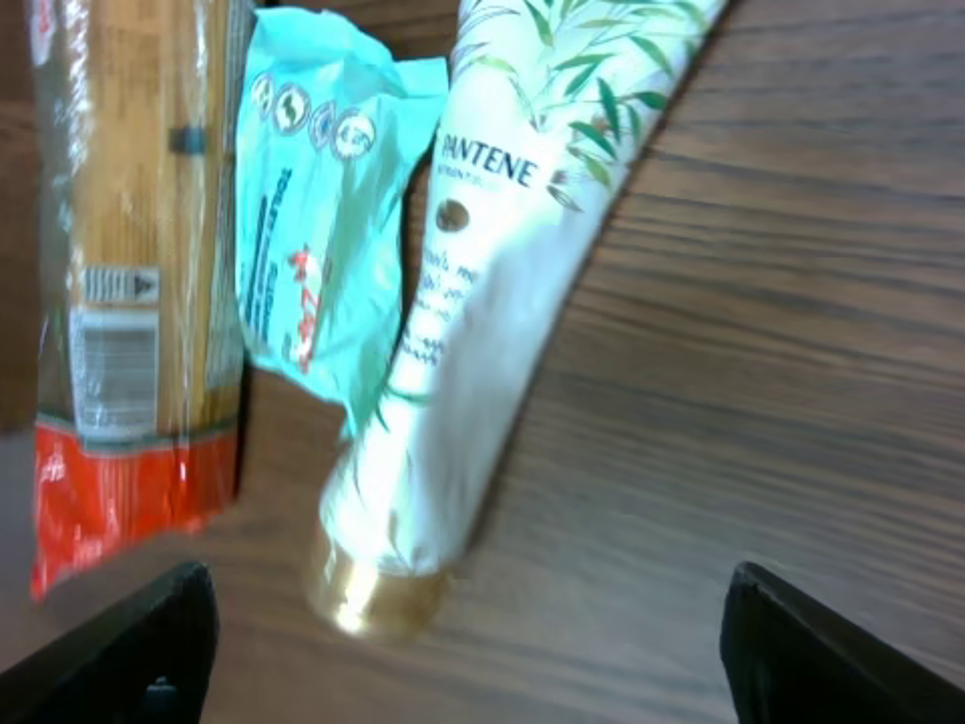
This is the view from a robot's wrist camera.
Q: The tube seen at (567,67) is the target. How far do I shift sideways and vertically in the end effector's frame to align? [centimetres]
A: 2.3 centimetres right; 7.0 centimetres up
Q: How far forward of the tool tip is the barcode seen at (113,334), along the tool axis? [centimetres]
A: 12.2 centimetres
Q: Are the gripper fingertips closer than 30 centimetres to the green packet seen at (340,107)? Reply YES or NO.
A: YES
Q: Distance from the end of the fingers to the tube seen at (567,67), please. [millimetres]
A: 121 millimetres
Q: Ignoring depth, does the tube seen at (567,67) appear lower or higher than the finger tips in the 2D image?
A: higher
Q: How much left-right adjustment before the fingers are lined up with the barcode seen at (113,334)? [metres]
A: 0.115 metres left
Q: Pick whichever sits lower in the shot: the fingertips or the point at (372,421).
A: the fingertips
